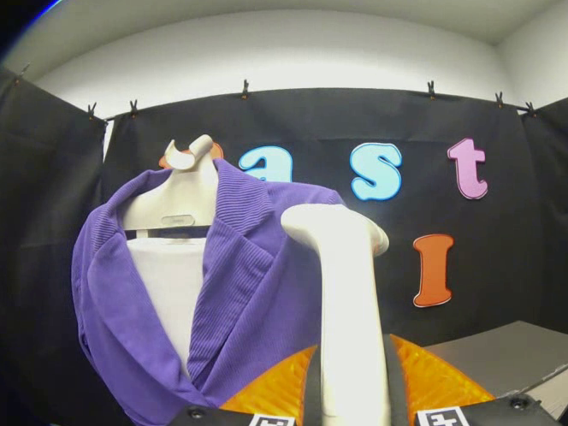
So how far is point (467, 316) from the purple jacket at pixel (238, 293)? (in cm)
101.8cm
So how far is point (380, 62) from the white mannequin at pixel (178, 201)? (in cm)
155.2cm
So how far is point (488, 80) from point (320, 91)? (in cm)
128.1cm
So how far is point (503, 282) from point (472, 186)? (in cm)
49.4cm
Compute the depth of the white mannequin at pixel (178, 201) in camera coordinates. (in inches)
14.6in
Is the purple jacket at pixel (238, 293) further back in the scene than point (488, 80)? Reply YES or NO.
NO
